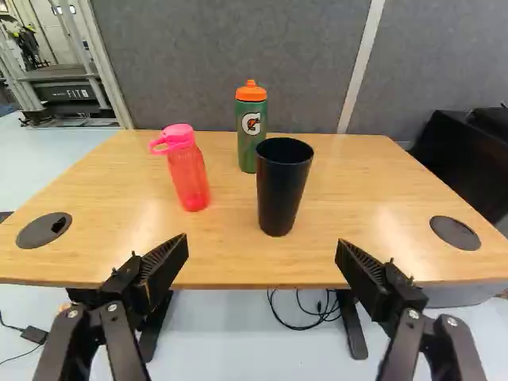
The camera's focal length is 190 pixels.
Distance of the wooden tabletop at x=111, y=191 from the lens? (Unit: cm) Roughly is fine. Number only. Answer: 46
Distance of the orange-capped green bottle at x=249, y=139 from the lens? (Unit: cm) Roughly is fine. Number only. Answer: 47
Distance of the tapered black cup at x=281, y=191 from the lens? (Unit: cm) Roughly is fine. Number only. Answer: 29
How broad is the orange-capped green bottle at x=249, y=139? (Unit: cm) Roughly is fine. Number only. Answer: 7
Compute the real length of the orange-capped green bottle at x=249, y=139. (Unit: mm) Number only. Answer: 224
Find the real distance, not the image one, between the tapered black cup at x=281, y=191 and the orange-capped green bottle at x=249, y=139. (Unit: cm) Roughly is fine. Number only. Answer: 23
